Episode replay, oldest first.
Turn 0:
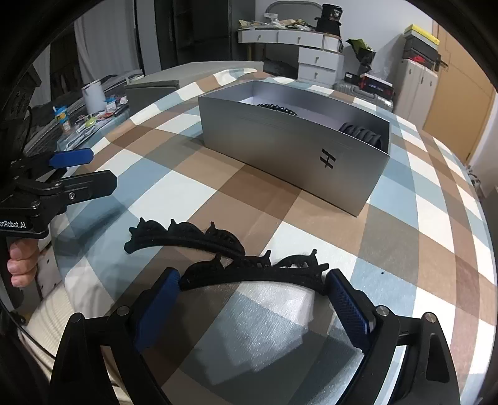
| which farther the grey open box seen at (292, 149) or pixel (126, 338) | grey open box seen at (292, 149) |
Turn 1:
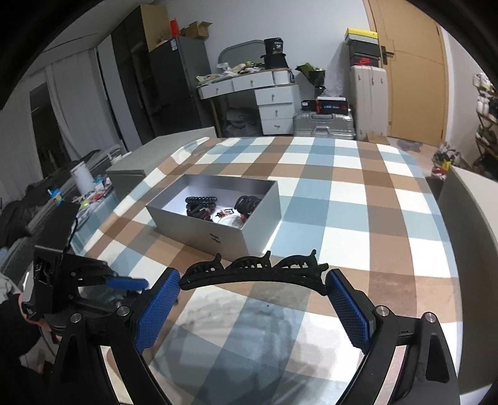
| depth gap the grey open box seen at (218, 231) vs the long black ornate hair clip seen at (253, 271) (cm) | 9.4 |
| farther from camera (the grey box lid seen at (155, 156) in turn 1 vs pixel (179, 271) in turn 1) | grey box lid seen at (155, 156) in turn 1 |
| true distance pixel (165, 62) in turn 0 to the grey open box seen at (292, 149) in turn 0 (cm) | 294.5 |
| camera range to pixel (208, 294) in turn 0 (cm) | 11.0 |
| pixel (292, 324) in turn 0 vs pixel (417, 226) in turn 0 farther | pixel (417, 226) in turn 0 |
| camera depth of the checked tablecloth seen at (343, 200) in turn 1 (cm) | 28.9 |
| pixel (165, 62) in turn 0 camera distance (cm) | 180.2 |
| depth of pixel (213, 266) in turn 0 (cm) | 11.6 |
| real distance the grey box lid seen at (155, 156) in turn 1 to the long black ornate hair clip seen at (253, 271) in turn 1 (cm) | 60.0 |
